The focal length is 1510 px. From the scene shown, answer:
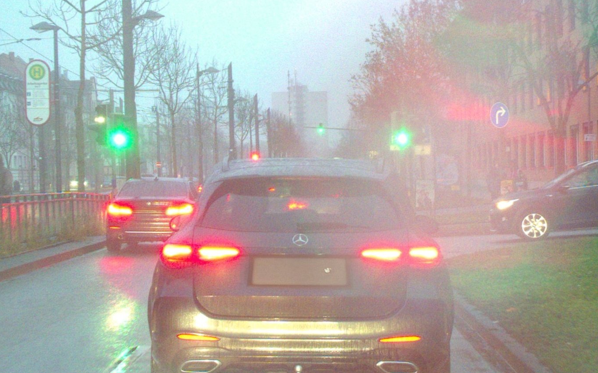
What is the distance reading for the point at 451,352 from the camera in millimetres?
8369

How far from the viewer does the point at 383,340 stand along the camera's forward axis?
829 cm

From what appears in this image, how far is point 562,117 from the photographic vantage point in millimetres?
34939

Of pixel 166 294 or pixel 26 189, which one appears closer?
pixel 166 294

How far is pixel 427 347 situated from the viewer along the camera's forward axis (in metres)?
8.29

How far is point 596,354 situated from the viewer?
11.2 m

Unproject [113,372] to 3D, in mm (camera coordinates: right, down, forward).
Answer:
(-1022, 1015, 8308)

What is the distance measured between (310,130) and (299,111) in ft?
0.41

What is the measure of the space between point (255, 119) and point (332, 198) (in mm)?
614

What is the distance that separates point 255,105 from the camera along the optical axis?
841 centimetres

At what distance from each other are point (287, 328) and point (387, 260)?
67 cm

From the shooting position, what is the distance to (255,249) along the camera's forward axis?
842cm

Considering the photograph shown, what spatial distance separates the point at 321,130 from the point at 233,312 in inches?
44.1

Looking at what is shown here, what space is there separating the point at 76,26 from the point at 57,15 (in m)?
0.65

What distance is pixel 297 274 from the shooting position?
8.44m

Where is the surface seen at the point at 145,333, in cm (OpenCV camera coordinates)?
(-85, 81, 838)

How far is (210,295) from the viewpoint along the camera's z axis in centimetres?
841

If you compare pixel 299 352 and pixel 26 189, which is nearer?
pixel 299 352

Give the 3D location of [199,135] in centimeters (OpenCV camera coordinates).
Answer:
(-55, -28, 841)

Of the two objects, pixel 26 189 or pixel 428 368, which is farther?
pixel 26 189

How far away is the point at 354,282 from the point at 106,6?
30487 millimetres
